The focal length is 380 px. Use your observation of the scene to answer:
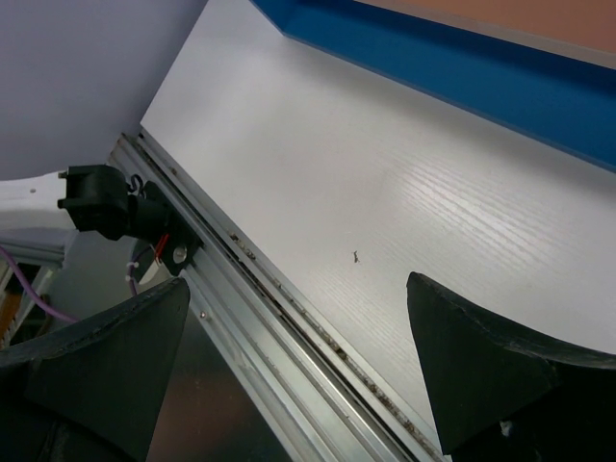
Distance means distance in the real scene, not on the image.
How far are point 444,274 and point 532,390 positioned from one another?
28.3 cm

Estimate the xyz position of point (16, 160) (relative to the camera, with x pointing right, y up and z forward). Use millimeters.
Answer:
(-534, 134, 685)

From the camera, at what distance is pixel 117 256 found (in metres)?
0.656

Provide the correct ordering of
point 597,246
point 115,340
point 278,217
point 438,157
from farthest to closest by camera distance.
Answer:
point 278,217 → point 438,157 → point 597,246 → point 115,340

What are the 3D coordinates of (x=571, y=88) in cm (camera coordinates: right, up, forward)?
(21.0, 11.7, 30.1)

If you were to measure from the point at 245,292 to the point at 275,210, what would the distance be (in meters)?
0.108

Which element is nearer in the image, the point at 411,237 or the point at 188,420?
the point at 411,237

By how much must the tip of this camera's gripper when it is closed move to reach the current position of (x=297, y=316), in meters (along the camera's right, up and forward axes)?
(-0.008, -0.072, 0.270)

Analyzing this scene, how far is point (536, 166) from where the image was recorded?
0.312 metres

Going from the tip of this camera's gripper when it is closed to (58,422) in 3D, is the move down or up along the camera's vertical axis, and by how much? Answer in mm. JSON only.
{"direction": "down", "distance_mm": 17}

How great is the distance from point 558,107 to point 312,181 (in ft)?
0.815

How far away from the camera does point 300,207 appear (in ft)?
1.476

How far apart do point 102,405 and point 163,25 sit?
0.790 m

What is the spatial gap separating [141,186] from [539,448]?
689 millimetres

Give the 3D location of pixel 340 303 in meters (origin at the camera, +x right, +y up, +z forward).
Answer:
(0.031, -0.071, 0.389)

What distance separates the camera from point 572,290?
27.9 cm

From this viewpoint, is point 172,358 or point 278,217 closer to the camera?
point 172,358

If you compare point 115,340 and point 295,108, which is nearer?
point 115,340

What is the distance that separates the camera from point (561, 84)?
0.306 meters

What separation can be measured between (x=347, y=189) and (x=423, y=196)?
0.087 metres

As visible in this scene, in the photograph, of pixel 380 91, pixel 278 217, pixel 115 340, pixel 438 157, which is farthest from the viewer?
pixel 278 217

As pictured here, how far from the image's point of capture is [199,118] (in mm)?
615

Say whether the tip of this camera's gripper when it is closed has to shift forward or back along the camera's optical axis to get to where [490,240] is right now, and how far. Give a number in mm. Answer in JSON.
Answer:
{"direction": "forward", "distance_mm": 171}

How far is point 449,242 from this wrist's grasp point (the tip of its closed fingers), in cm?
23.1

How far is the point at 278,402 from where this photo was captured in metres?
0.403

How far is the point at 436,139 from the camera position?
0.370 metres

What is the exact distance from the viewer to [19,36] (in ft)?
1.960
